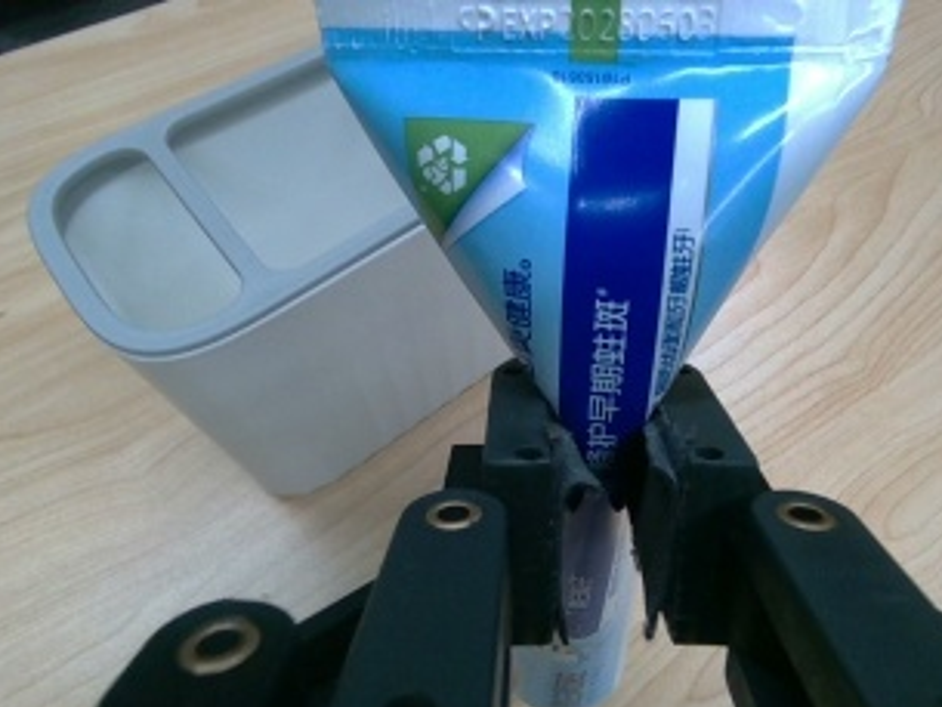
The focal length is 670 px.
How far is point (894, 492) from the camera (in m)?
0.257
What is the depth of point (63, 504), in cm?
24.6
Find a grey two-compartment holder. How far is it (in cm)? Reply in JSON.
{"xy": [254, 285], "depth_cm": 15.8}
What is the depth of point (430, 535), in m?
0.068
